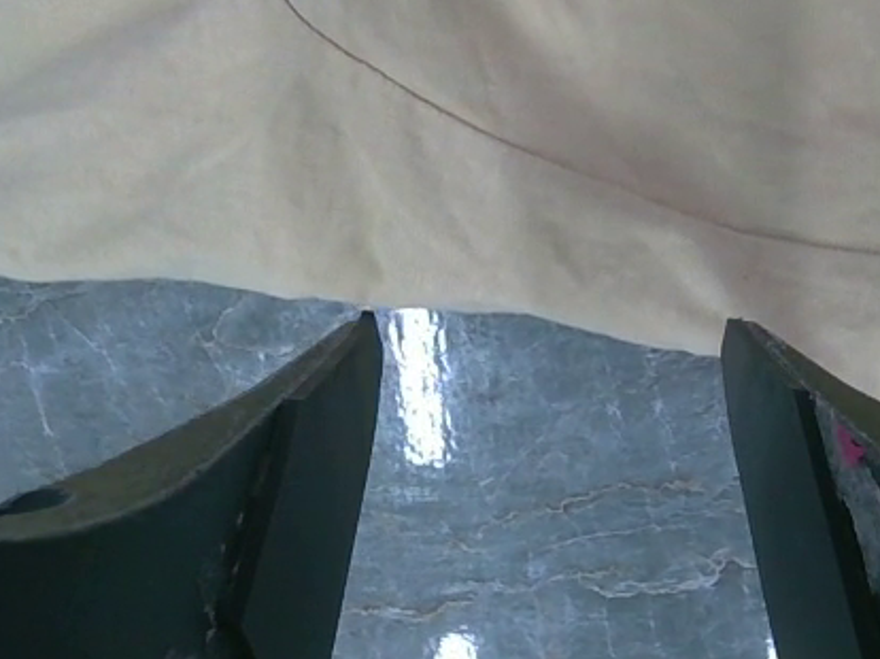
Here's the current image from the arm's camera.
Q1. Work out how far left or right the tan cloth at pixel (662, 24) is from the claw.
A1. right by 2.7 cm

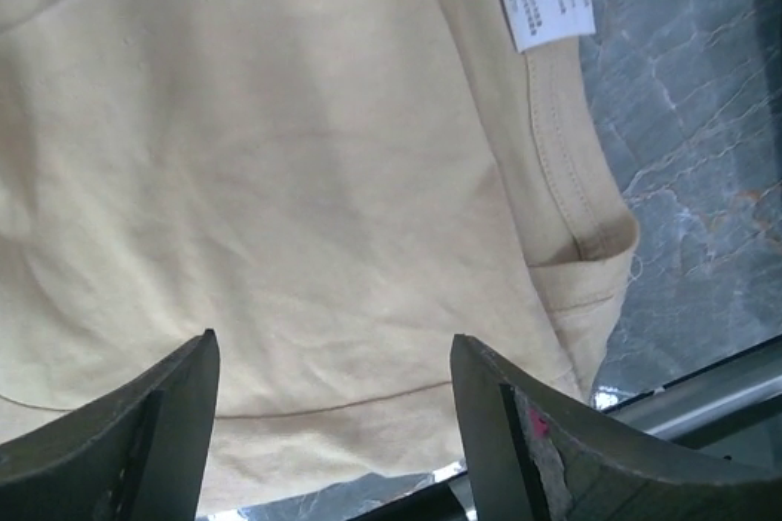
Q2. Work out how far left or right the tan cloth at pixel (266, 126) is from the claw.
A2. left by 2.1 cm

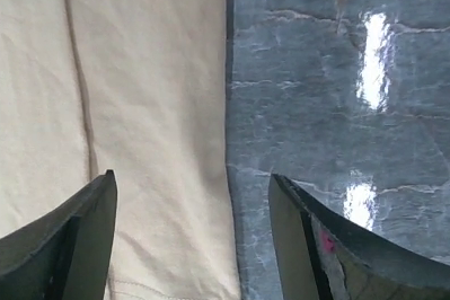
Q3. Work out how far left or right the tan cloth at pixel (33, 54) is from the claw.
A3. left by 7.7 cm

